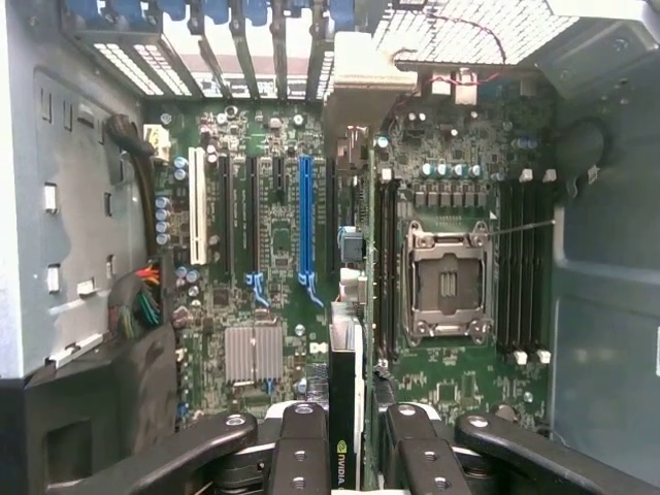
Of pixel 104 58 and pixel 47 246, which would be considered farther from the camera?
pixel 104 58

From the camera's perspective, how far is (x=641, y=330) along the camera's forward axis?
0.832 feet

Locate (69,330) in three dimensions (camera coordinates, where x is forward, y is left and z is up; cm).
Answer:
(20.4, 13.2, -4.0)

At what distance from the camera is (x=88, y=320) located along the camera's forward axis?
22.3cm

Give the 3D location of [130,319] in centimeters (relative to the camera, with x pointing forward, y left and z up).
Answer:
(24.5, 12.1, -4.1)

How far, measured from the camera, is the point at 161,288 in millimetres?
290

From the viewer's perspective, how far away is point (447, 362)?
0.338 metres

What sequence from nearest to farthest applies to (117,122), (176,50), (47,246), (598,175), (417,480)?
(417,480) → (47,246) → (176,50) → (117,122) → (598,175)

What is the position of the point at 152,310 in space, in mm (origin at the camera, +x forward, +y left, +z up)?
(285, 125, -41)

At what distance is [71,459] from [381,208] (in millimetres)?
247

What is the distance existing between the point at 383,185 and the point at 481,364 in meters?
0.172

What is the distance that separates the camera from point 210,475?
0.300 feet

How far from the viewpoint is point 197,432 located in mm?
93

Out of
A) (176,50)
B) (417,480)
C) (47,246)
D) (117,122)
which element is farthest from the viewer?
(117,122)

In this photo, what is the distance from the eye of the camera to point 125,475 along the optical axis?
77mm

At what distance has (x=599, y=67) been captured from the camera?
24.3 cm

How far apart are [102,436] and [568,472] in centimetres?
20.3

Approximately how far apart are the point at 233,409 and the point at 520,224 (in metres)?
0.278

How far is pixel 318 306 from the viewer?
1.063 ft

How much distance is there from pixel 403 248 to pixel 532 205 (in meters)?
0.115

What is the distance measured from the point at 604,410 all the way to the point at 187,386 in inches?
12.18

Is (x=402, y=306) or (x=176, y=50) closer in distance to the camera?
(x=176, y=50)
